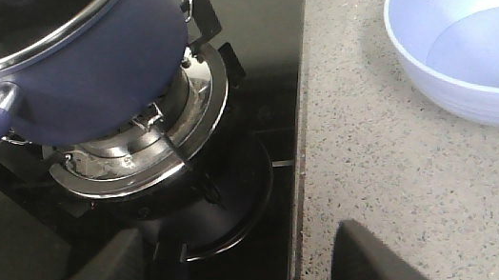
Getting the fingertips onto the light-blue bowl seen at x=470, y=19 requires moving 170 mm right, 28 mm up and 245 mm forward.
